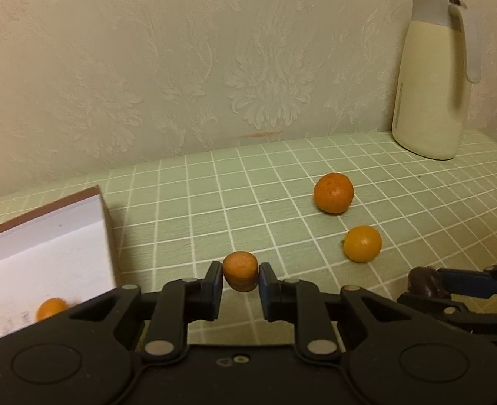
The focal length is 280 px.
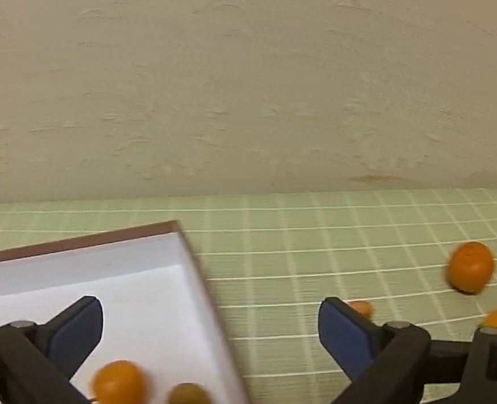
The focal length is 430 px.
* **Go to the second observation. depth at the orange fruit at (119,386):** 223 mm
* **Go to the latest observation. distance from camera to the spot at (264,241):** 398 mm
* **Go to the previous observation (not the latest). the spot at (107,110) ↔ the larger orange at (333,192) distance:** 334 mm
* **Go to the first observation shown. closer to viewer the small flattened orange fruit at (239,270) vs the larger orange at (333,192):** the small flattened orange fruit
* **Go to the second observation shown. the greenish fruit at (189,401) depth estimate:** 217 mm
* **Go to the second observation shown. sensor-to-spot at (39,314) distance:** 304 mm
